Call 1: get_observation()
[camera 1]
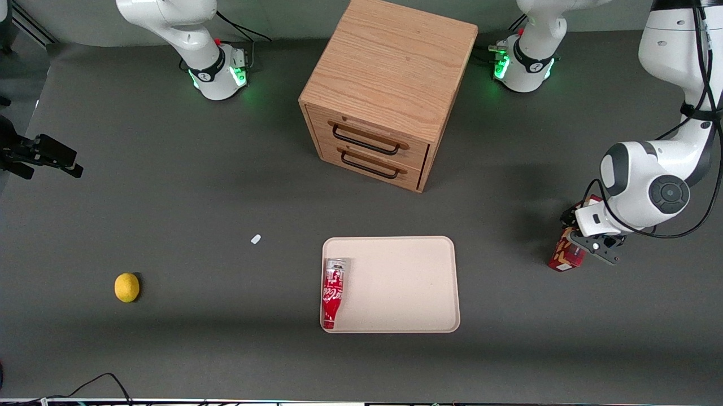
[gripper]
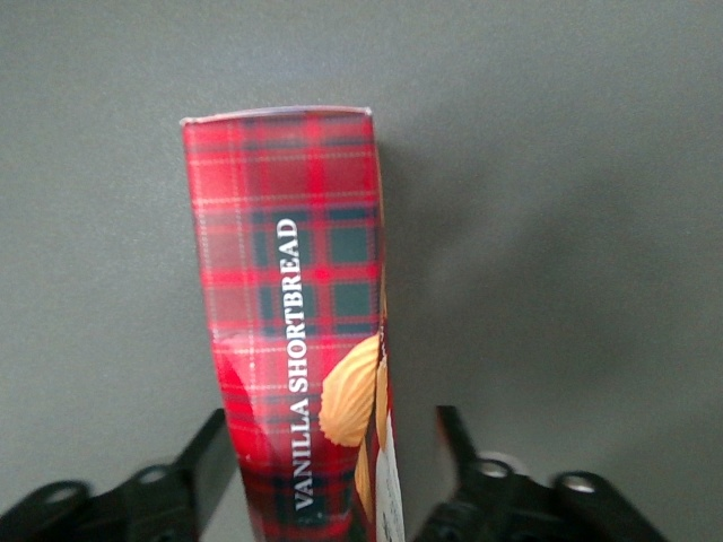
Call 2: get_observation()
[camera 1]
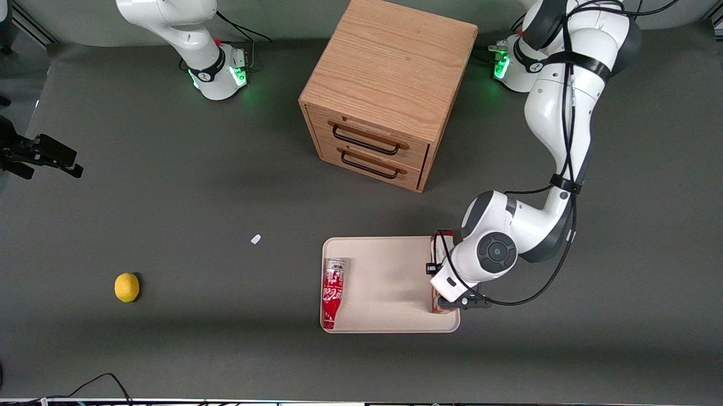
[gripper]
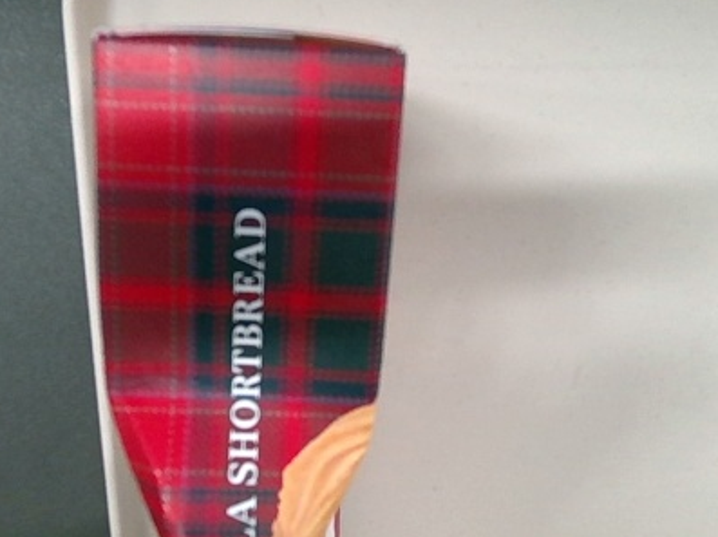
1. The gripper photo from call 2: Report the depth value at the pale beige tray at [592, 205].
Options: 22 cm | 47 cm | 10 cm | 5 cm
22 cm
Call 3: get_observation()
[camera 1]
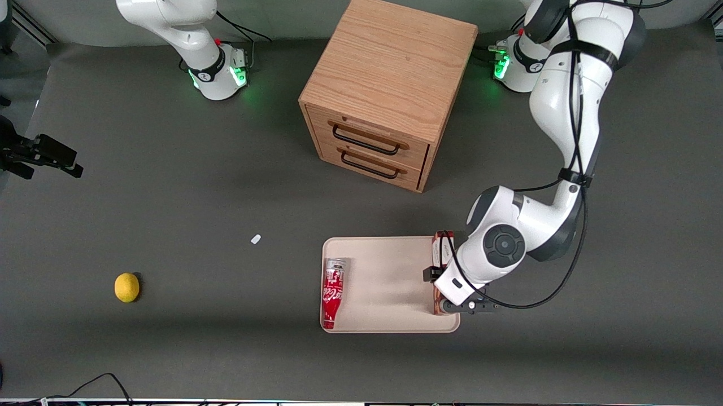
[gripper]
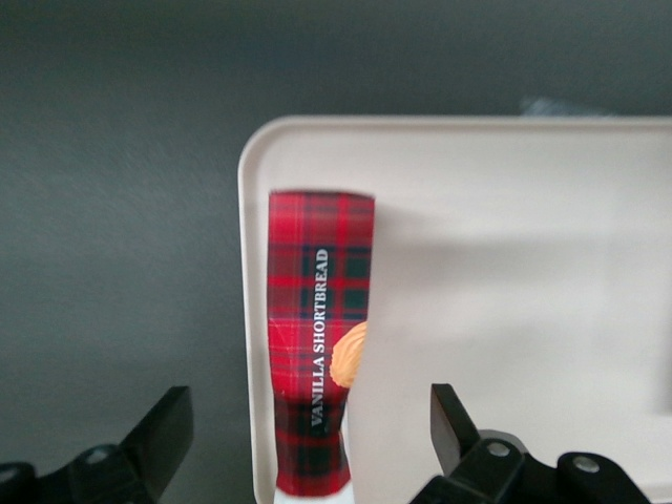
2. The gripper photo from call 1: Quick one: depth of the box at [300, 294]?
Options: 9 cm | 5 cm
9 cm
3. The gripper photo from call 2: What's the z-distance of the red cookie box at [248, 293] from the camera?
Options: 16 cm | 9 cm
9 cm
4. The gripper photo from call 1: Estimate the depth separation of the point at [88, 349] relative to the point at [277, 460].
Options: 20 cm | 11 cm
11 cm
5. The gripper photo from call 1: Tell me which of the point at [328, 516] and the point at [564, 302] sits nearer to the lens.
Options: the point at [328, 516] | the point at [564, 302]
the point at [328, 516]
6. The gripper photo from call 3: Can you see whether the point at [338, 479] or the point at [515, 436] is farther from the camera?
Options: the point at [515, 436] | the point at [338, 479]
the point at [515, 436]
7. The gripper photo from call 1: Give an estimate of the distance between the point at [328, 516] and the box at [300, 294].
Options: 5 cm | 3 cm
5 cm
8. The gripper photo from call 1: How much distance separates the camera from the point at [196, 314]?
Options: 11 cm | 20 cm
20 cm
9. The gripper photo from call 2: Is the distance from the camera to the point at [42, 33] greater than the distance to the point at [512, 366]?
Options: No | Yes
No
